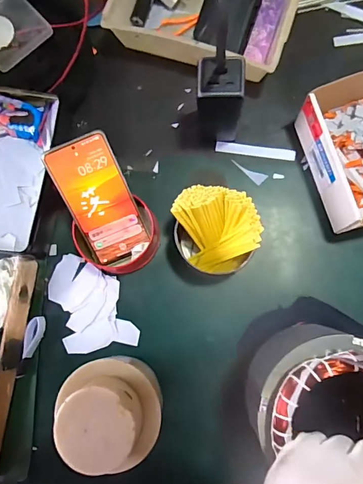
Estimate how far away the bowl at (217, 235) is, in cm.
47.1
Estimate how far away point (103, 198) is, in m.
0.458
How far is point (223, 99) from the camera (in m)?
0.445
